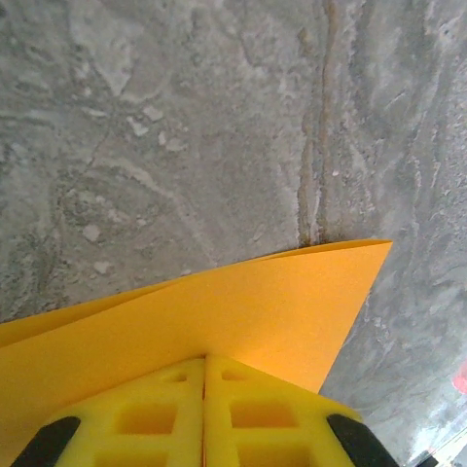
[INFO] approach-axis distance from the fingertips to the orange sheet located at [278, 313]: 0.9 centimeters.
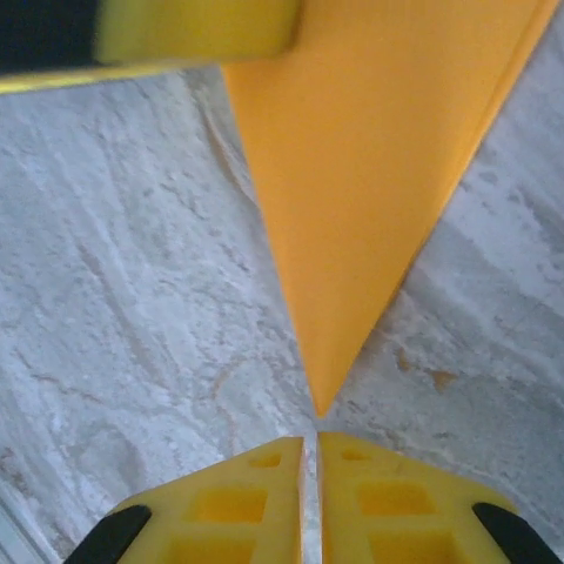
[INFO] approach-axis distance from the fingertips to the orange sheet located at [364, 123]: 1.4 centimeters.
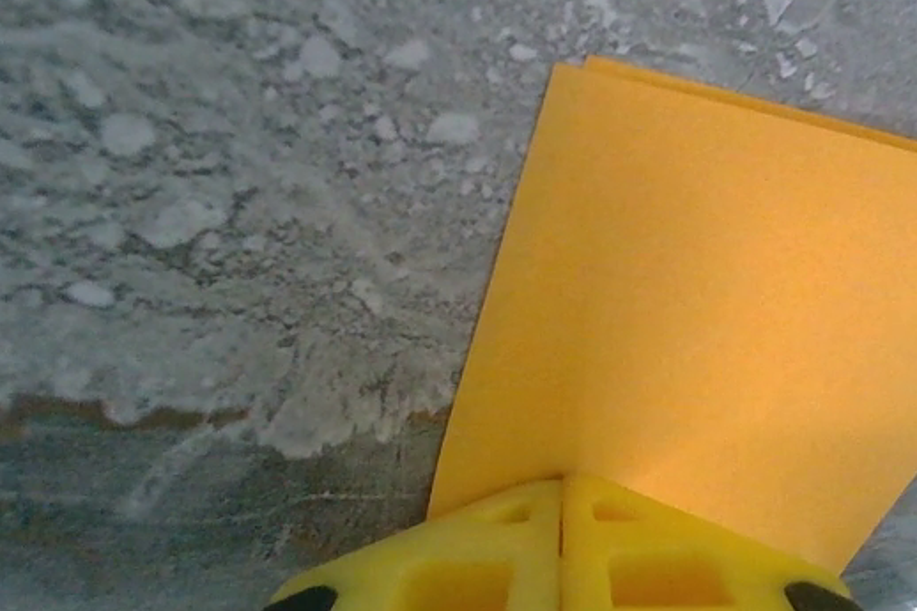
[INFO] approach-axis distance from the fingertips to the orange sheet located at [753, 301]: 0.7 centimeters.
